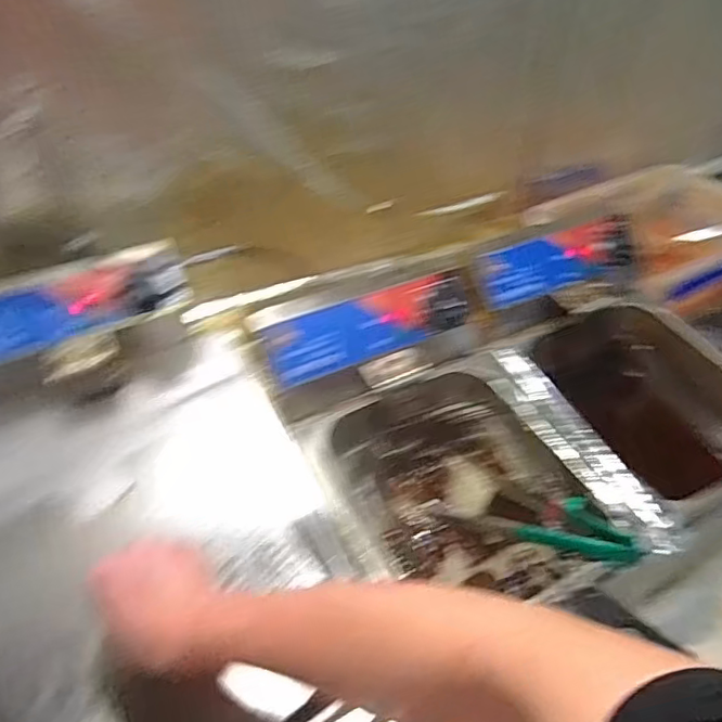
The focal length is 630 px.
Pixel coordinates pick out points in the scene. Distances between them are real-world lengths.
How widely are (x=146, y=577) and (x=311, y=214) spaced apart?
65.1cm

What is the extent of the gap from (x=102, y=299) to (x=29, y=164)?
0.168 meters

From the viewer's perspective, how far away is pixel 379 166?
1.008 m

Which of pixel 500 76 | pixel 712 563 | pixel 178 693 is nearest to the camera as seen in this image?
pixel 178 693

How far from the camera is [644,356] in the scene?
90.3 cm

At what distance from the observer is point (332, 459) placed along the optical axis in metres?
0.742

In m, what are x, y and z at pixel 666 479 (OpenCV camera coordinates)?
(0.474, 0.183, 0.929)

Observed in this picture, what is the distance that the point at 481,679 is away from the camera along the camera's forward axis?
0.293m

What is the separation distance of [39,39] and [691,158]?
48.13 inches

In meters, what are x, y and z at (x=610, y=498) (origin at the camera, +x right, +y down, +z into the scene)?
(0.280, 0.153, 0.675)

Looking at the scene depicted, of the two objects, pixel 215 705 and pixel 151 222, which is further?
pixel 151 222

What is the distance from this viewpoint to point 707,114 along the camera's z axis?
1260mm

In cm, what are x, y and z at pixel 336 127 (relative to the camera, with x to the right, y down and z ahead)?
(-3.2, -34.5, 94.2)

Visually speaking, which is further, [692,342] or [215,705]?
[692,342]

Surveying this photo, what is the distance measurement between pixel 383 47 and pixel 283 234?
1.005ft

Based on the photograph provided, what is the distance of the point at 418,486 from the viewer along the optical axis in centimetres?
76.7

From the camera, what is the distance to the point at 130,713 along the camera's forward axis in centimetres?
49.6

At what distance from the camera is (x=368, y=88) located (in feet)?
3.030

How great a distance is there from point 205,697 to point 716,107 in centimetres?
139.3

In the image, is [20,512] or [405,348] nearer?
[20,512]

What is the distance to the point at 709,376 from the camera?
81.5cm

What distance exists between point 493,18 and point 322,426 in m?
0.631

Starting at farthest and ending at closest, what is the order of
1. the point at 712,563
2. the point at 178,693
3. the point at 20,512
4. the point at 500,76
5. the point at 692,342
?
the point at 500,76, the point at 692,342, the point at 712,563, the point at 20,512, the point at 178,693
